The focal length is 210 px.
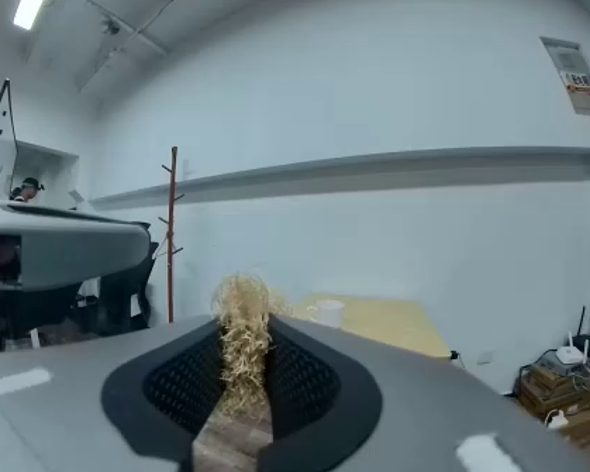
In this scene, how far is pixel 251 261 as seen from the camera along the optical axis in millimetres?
1373

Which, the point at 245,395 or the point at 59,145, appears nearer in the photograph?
the point at 245,395

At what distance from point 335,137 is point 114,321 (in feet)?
5.763

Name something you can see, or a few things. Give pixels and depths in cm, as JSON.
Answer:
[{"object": "cup", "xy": [333, 312], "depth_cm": 75.2}, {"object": "scrubber", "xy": [245, 350], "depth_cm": 9.6}]

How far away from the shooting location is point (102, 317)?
95.7 centimetres

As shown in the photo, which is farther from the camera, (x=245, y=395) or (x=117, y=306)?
(x=117, y=306)

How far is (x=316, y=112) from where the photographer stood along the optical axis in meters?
1.089

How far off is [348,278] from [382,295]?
204mm

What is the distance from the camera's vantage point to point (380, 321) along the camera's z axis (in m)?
0.850

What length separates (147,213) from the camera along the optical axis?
1685 millimetres

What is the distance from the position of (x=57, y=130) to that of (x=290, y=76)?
9.874ft

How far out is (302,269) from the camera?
1277 millimetres

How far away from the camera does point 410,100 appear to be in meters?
0.947

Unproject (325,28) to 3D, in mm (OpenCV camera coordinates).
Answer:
(281, -1333, 1044)

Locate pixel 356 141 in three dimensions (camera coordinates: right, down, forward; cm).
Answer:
(33.1, -47.1, 103.2)

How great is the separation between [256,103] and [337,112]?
52.4 cm

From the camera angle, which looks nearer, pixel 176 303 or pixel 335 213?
pixel 335 213

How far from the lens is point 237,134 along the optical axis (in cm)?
123.3
